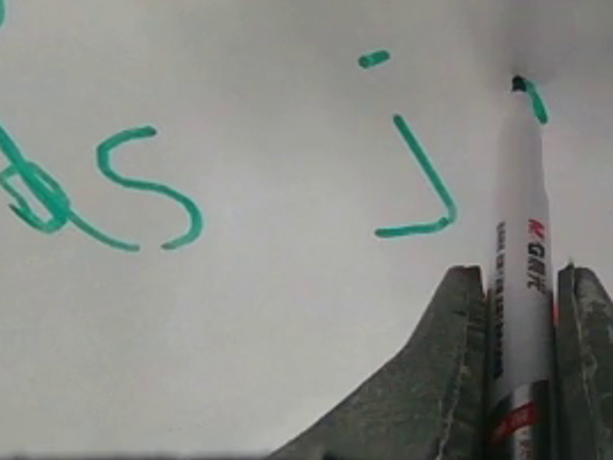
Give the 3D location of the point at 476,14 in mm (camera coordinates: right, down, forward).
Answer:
(32, -40, 180)

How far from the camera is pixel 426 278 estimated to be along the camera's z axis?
0.228 m

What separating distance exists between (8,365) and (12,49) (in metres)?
0.097

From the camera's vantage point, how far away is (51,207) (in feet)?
0.764

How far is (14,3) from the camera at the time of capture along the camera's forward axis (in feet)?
0.651

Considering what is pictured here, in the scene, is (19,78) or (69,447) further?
(69,447)

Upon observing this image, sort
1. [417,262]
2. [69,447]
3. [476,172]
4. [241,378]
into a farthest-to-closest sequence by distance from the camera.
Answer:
[69,447]
[241,378]
[417,262]
[476,172]

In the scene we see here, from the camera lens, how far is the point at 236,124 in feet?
0.684

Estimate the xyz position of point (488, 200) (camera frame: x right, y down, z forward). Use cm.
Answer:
(3.9, -0.6, 21.0)

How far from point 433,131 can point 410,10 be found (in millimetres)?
28

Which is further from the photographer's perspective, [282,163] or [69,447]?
[69,447]

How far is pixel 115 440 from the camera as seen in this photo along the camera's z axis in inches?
11.30

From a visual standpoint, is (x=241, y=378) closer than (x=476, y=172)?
No

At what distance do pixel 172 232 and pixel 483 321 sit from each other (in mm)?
128

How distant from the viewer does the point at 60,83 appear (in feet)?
0.687

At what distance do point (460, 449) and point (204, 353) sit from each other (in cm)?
18.1

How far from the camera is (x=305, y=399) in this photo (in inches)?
10.38

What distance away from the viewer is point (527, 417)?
0.300 feet

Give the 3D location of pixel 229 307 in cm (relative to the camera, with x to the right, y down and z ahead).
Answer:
(-1.7, 1.8, 24.6)

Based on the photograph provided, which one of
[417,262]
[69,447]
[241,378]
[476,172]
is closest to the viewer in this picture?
[476,172]

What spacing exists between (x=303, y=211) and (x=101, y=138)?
44 millimetres

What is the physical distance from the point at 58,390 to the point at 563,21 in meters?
0.167

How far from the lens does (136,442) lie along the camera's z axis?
286 mm
